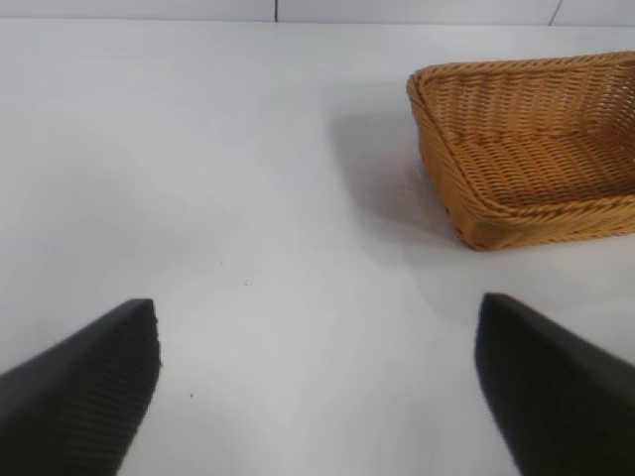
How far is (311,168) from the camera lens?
50.1 cm

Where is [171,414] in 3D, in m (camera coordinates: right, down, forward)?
(-0.101, 0.126, 0.343)

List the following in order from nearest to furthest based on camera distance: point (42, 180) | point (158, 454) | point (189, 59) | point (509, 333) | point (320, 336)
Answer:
point (509, 333)
point (158, 454)
point (320, 336)
point (42, 180)
point (189, 59)

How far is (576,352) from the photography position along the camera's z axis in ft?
0.297

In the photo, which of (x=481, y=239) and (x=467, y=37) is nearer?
(x=481, y=239)

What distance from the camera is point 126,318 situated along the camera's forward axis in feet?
0.347

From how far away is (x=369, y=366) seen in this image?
1.236ft

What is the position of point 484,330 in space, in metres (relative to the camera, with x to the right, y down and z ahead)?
(0.037, 0.025, 0.119)

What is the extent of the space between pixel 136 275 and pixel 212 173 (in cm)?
12.6

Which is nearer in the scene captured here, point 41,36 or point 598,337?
point 598,337

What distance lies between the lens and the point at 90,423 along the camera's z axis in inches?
3.59

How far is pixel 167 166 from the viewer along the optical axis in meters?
0.485

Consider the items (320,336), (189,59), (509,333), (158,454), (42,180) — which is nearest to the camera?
(509,333)

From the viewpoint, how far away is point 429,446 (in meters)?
0.345

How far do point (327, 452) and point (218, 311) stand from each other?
130mm

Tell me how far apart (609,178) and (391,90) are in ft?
0.811

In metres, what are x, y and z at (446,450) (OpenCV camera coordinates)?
(0.082, 0.151, 0.344)

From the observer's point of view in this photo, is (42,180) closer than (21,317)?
No

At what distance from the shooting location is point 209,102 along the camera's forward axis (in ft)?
1.806

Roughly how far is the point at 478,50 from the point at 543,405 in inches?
25.60

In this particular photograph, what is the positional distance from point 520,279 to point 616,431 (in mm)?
388

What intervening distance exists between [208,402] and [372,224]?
0.675 ft

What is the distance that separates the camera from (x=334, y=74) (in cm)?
60.4
